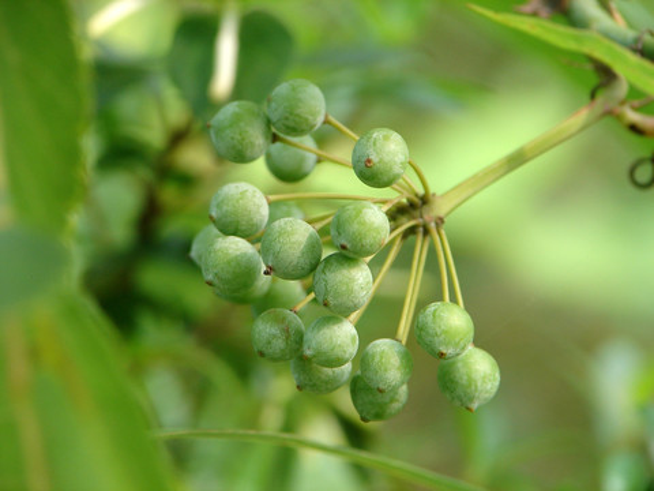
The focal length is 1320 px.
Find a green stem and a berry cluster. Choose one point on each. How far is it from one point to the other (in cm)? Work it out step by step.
Green stem: at (533, 147), depth ≈ 17.7 cm
Berry cluster: at (341, 278), depth ≈ 16.7 cm
Gap across the image ≈ 3.1 cm
Depth gap = 17.7 - 16.7 = 1.0 cm
Straight-line distance = sqrt(gap across the image^2 + depth gap^2) = sqrt(3.1^2 + 1.0^2) = 3.3 cm
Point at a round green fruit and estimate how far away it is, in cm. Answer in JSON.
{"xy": [469, 378], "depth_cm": 17.2}
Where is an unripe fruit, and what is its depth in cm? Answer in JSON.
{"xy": [342, 284], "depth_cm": 16.6}
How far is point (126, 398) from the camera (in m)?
0.163
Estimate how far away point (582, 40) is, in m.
0.174
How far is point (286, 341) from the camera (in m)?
0.172
